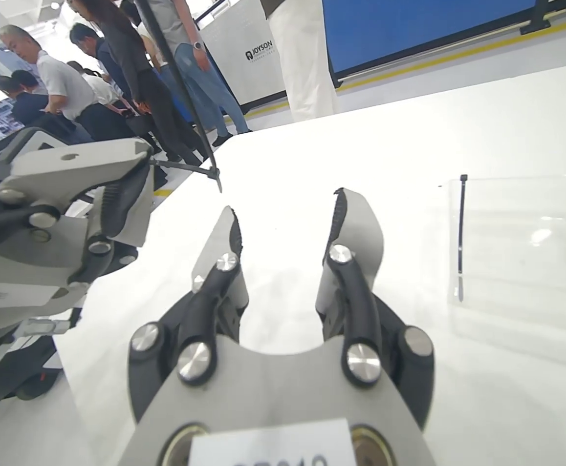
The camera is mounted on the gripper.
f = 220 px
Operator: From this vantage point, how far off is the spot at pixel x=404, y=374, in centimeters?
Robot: 6.4cm
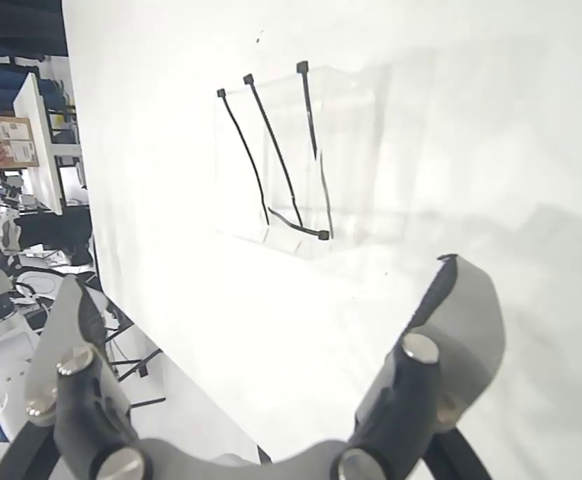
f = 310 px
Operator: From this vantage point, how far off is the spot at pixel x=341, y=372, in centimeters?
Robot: 21.7cm
